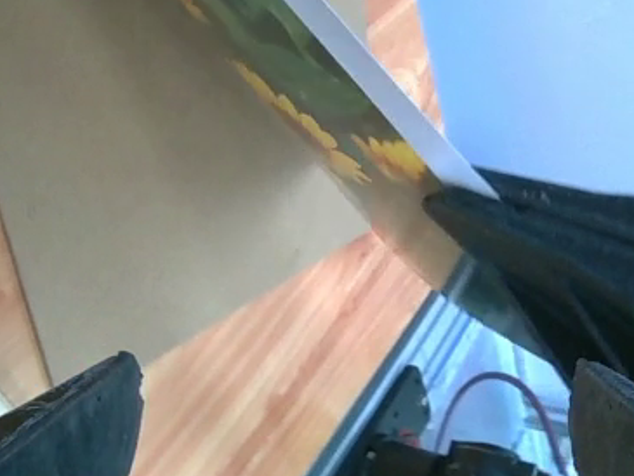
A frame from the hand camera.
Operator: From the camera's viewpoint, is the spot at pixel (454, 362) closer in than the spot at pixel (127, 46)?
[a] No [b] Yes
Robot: [a] No
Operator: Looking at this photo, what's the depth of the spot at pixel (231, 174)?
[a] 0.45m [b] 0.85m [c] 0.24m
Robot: [a] 0.45m
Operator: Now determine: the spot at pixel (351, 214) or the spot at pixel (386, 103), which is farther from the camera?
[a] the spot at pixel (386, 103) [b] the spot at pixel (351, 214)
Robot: [b] the spot at pixel (351, 214)
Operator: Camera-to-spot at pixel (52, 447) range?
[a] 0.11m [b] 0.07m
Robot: [a] 0.11m
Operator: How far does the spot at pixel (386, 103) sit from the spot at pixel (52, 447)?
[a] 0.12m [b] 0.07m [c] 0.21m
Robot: [a] 0.12m
